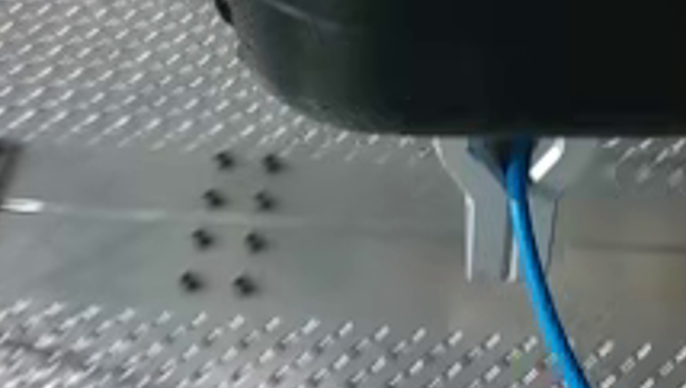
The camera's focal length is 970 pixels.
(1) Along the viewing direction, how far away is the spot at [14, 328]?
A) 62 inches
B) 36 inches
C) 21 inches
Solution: C
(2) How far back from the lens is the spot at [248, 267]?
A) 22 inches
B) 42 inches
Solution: A
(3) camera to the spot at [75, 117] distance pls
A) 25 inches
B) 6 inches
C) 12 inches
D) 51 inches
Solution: A
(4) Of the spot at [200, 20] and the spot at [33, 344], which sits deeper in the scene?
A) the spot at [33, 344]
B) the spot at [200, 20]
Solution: B
